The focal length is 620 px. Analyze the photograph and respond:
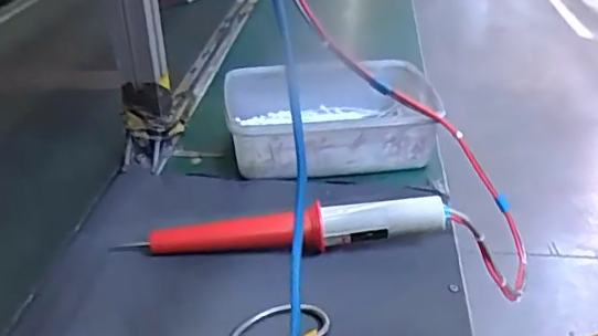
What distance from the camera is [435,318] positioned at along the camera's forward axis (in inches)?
19.04

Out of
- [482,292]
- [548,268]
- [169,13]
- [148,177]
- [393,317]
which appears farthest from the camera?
[548,268]

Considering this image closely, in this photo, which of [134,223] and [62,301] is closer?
[62,301]

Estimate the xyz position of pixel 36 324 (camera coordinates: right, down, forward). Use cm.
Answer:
(-19.9, 11.8, 46.9)

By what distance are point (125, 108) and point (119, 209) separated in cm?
12.6

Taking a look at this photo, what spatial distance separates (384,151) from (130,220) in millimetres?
263

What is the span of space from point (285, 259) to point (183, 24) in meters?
0.818

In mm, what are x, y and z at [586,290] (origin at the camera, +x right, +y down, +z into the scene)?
(727, 308, 1563)

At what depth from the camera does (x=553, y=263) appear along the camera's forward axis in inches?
64.69

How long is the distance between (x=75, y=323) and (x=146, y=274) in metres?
0.070

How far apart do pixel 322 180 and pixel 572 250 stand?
1298 millimetres

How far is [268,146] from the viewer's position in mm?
616

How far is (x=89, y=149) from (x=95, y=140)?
0.057 ft

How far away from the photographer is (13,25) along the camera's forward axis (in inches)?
48.67

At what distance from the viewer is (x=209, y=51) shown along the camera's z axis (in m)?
1.008

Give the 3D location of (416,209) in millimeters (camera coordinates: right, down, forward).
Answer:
(101, 36, 533)

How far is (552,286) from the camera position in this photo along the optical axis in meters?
1.565

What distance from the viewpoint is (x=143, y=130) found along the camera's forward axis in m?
0.676

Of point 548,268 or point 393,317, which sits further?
point 548,268

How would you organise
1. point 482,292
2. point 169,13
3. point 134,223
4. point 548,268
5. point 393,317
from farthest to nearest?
1. point 548,268
2. point 482,292
3. point 169,13
4. point 134,223
5. point 393,317

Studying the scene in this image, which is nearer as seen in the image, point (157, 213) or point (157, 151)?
point (157, 213)

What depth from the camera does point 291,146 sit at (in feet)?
2.051

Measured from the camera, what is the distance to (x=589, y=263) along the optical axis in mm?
1647
